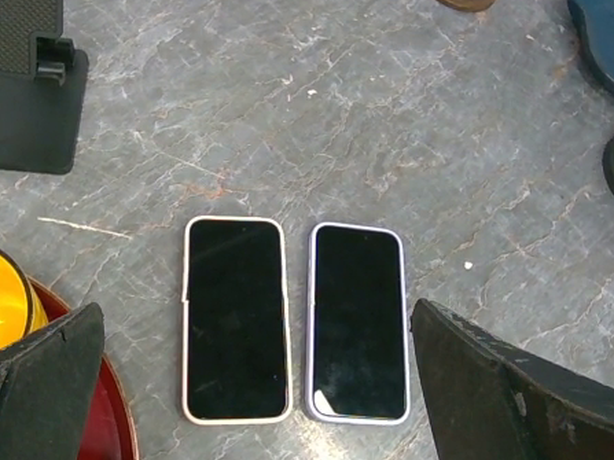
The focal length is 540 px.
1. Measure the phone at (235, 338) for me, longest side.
149 mm
